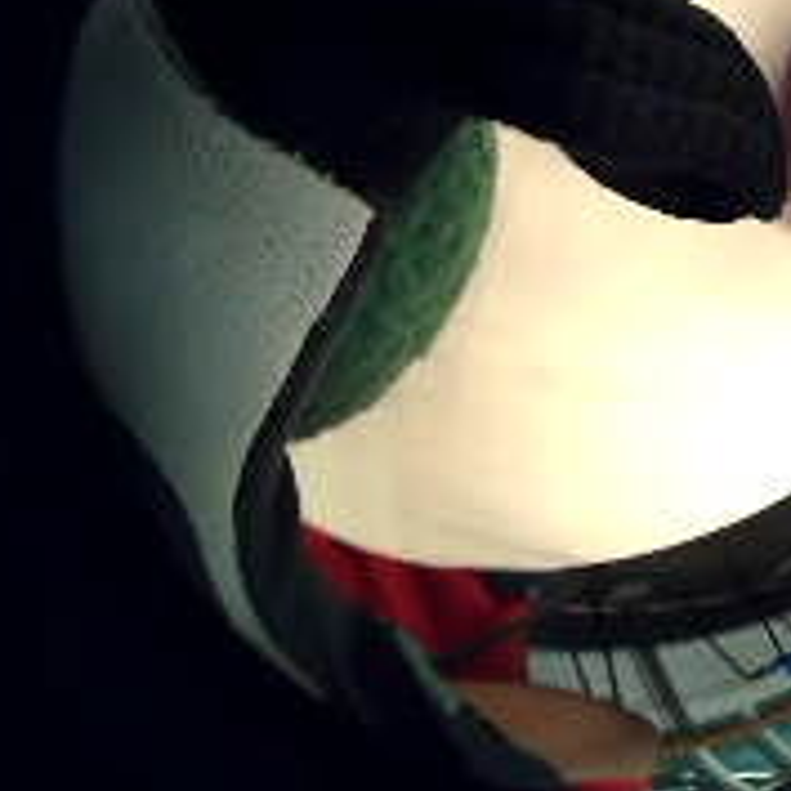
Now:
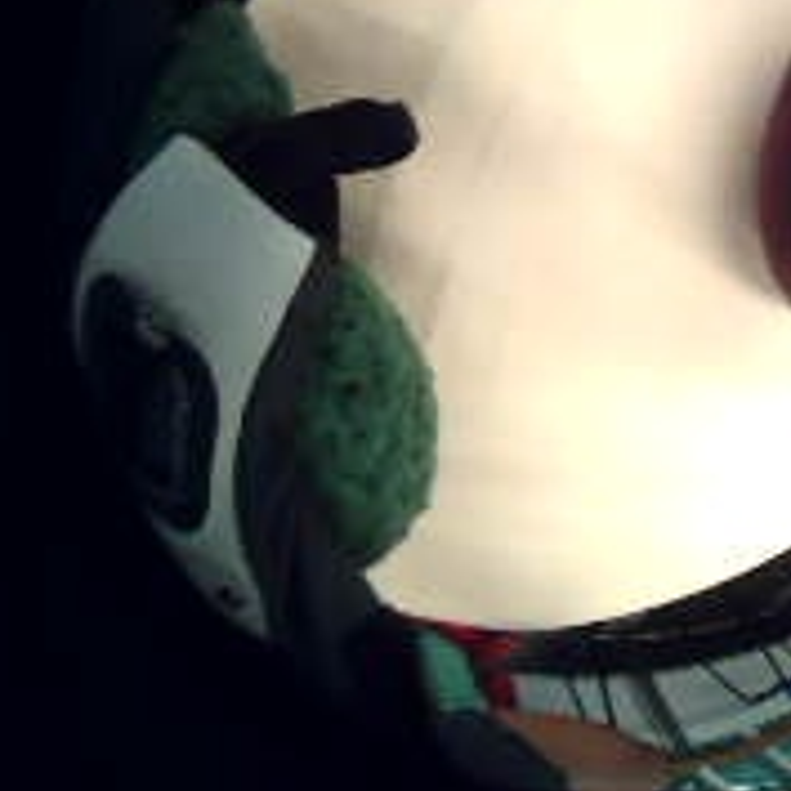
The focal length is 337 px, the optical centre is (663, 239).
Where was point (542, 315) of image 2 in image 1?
[592, 232]
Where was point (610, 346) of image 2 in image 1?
[648, 262]
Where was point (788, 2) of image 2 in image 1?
out of view
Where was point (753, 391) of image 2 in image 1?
[768, 314]
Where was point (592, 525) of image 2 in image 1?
[623, 444]
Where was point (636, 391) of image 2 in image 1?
[669, 306]
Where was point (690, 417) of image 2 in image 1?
[714, 336]
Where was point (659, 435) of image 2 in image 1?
[687, 351]
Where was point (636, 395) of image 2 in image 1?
[669, 310]
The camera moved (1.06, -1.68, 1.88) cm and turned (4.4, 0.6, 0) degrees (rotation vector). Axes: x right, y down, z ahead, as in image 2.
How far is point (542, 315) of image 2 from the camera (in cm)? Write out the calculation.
Same point in image 1: (592, 232)
Lens distortion: small
Corrected for the turn = (592, 232) rotated by (-4.4, -0.6, 0) degrees = (588, 258)
Parallax in y = 258 − 315 = -57 px
Pixels from centre = 258 − 239 = 19 px
Depth = (focal length × move down − pixels from centre × move ahead) ÷ parallax = (337 × (-1.68) − 19 × 1.88) ÷ (-57) = (-566.16 − 35.72) ÷ (-57) = -601.88 ÷ (-57) = 10.6 cm
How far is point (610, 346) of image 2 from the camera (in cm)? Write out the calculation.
Same point in image 1: (648, 262)
Lens distortion: small
Corrected for the turn = (648, 262) rotated by (-4.4, -0.6, 0) degrees = (644, 288)
Parallax in y = 288 − 346 = -58 px
Pixels from centre = 288 − 239 = 49 px
Depth = (focal length × move down − pixels from centre × move ahead) ÷ parallax = (337 × (-1.68) − 49 × 1.88) ÷ (-58) = (-566.16 − 92.12) ÷ (-58) = -658.28 ÷ (-58) = 11.3 cm
